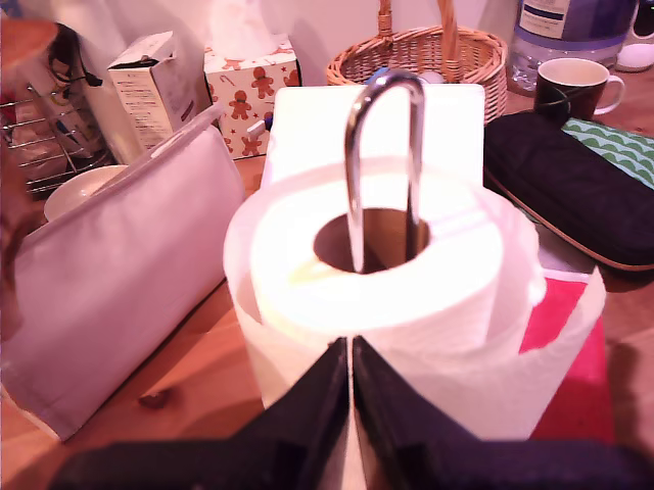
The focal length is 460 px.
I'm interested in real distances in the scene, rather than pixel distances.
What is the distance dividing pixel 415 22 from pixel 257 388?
1.889 feet

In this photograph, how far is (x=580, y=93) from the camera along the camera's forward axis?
1.823 ft

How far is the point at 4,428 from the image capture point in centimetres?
36.6

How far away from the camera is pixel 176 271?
0.399 metres

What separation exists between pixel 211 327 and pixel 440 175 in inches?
11.65

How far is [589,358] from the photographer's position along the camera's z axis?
1.192ft

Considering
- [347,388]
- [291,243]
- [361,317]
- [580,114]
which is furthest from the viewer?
[580,114]

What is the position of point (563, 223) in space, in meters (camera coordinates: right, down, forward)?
(0.219, -0.026, 0.443)

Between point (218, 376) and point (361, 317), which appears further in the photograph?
point (218, 376)

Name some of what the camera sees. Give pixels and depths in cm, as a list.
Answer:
- pale pouch (113, 265): 35.5 cm
- roll (429, 297): 15.0 cm

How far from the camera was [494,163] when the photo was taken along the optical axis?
510 mm

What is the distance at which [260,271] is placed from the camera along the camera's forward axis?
0.169 meters

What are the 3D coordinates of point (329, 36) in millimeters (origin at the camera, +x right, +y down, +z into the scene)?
(-6, -305, 660)

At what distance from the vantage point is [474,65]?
1.955 ft

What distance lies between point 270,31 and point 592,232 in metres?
0.449

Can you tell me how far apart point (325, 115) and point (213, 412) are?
309mm

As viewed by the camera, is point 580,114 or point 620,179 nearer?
point 620,179

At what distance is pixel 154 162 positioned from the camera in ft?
1.289
